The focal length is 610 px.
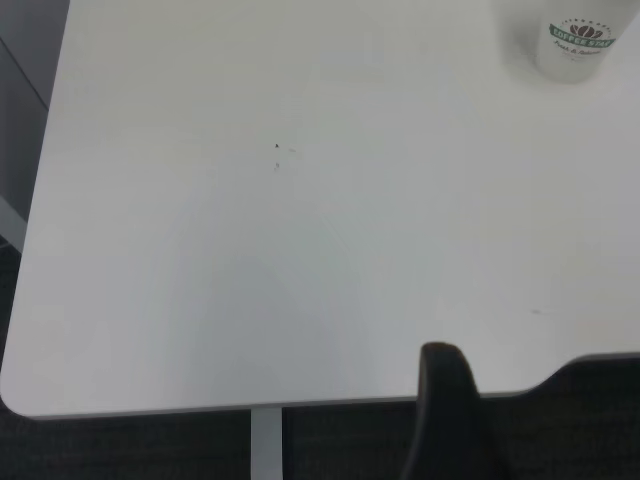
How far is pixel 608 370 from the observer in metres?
1.23

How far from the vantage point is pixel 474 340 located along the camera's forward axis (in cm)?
48.8

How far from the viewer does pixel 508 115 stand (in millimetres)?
577

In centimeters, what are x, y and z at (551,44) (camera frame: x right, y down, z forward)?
(20.4, -18.5, 56.2)

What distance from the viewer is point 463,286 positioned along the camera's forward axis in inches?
19.96

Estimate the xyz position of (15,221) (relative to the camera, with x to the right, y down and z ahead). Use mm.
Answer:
(-416, -35, 827)

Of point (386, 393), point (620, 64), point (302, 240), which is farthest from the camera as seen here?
point (620, 64)

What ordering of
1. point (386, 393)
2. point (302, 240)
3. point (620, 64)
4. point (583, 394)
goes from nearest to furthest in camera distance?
point (386, 393)
point (302, 240)
point (620, 64)
point (583, 394)

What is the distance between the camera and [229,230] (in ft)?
1.76

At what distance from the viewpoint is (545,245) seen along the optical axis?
520 mm

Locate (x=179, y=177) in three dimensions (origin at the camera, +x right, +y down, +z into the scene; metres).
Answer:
(-0.135, -0.064, 0.563)

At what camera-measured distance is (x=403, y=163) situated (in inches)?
22.03

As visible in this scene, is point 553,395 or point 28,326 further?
point 553,395

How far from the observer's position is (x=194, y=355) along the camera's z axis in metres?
0.49

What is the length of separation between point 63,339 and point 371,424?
816 millimetres

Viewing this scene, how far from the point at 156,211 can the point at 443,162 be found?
262 mm

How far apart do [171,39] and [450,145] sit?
0.30 metres

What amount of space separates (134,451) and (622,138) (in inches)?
40.93

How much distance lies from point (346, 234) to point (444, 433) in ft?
1.45

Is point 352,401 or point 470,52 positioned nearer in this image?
point 352,401

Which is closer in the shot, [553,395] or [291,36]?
[291,36]

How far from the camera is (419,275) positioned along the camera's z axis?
1.682 ft

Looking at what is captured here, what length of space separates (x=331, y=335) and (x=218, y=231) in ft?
0.45
